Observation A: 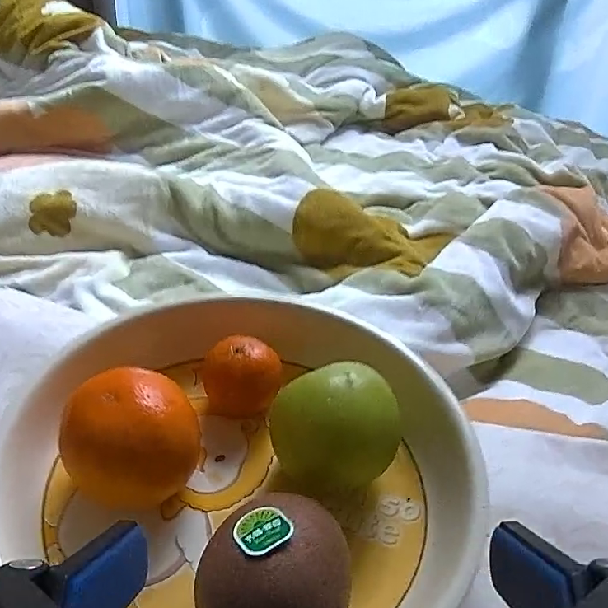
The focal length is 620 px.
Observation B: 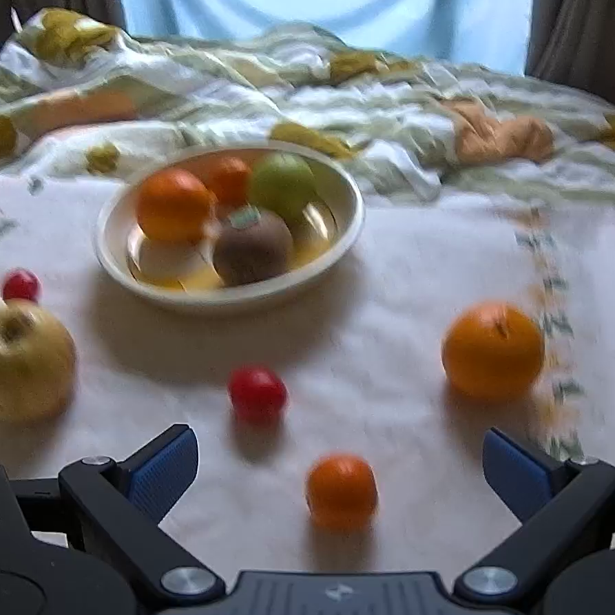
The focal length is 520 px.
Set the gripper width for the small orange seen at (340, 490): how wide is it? 1.3in
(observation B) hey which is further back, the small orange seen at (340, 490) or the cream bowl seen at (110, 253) the cream bowl
